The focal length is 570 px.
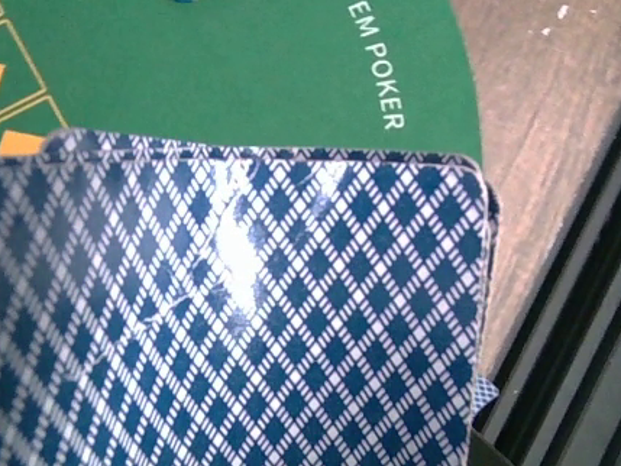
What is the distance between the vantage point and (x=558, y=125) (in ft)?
1.052

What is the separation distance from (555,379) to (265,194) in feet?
1.024

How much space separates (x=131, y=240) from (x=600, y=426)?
13.26 inches

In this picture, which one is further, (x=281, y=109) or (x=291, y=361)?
(x=281, y=109)

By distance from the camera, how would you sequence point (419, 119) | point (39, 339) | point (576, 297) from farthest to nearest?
1. point (576, 297)
2. point (419, 119)
3. point (39, 339)

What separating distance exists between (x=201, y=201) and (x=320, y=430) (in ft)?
0.094

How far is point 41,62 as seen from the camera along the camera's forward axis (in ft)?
0.910

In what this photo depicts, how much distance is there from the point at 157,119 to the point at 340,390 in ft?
0.819

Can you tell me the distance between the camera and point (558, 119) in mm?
321

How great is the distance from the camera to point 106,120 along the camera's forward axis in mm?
282

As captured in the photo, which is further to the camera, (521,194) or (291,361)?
(521,194)

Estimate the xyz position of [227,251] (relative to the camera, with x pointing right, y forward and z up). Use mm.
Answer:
(-8, 57, -2)

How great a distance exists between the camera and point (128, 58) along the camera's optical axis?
284mm

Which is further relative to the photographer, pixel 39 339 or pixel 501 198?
pixel 501 198

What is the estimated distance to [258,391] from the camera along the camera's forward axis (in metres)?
0.061

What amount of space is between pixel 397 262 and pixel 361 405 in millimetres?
17

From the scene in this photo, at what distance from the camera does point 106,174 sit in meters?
0.051

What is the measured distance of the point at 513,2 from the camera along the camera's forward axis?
1.039 ft

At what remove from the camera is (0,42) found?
10.81 inches

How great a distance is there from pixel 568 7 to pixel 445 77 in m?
0.085

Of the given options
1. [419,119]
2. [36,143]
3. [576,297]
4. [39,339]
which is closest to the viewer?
[39,339]

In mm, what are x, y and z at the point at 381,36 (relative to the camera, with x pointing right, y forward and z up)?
(38, 303, 106)

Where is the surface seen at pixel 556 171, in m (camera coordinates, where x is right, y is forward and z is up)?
(0.136, 0.321, 0.034)
